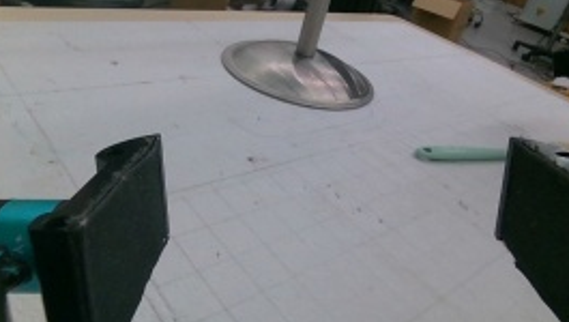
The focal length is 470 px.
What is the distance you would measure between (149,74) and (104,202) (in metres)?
0.318

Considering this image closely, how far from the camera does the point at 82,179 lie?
0.812 feet

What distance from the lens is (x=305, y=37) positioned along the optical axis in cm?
42.5

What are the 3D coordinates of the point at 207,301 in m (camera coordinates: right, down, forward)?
(-0.033, 0.060, 0.202)

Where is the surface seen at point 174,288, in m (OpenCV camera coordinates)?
(-0.047, 0.055, 0.203)

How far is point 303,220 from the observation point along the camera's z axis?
0.865ft

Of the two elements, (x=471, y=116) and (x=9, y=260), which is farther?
(x=471, y=116)

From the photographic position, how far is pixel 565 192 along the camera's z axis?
0.079 metres

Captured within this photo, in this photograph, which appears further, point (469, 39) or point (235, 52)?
point (469, 39)

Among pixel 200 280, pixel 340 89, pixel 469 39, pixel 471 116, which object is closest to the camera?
pixel 200 280

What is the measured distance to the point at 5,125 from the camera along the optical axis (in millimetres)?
270

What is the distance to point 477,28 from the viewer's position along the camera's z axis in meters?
3.675

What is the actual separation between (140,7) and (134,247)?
125.7 centimetres

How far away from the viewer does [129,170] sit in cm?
8.2

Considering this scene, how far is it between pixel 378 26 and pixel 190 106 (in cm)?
43.4

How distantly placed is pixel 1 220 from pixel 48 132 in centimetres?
22.1

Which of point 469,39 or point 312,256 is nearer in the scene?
point 312,256

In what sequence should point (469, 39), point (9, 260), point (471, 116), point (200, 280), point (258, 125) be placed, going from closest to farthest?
point (9, 260), point (200, 280), point (258, 125), point (471, 116), point (469, 39)

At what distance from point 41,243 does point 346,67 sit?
438 millimetres

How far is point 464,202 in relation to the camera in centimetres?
32.0

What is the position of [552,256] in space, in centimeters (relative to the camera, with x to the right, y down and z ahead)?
(4.7, 1.7, 8.2)

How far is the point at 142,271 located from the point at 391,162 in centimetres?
27.8

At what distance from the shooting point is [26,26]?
390 mm
